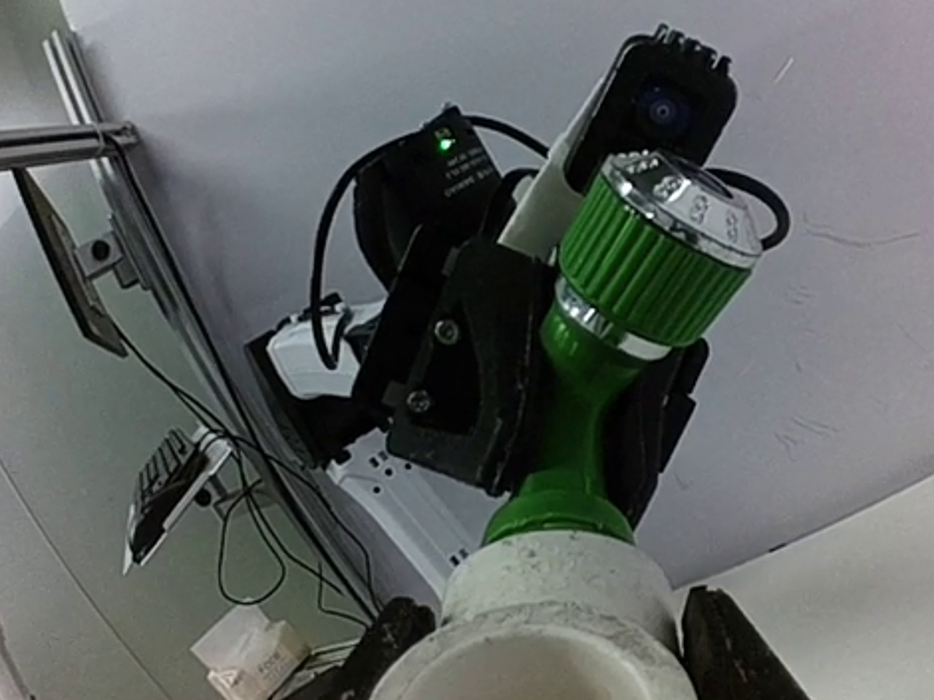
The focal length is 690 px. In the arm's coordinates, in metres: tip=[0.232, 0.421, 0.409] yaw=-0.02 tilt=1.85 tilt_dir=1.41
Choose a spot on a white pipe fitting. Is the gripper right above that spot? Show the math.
White pipe fitting: at (559, 651)
Going straight down, the gripper lands at: (569, 625)
Error right in the picture ≈ 0.004 m
Error up in the picture ≈ -0.021 m
Picture right, in the arm's axes = (cos(yaw), sin(yaw)) = (cos(-0.02), sin(-0.02)) = (1.000, -0.020)
Picture up, in the arm's axes = (-sin(yaw), cos(yaw)) = (0.020, 1.000)
Move = error right × picture right + error up × picture up = 0.004 × (1.000, -0.020) + (-0.021) × (0.020, 1.000) = (0.004, -0.021) m
Goal = tip + move = (0.232, 0.421) + (0.004, -0.021) = (0.236, 0.400) m
Distance to move = √(0.004² + (-0.021)²) = 0.021 m
Lined up (within 0.02 m)? 0.021 ≥ 0.02, so no
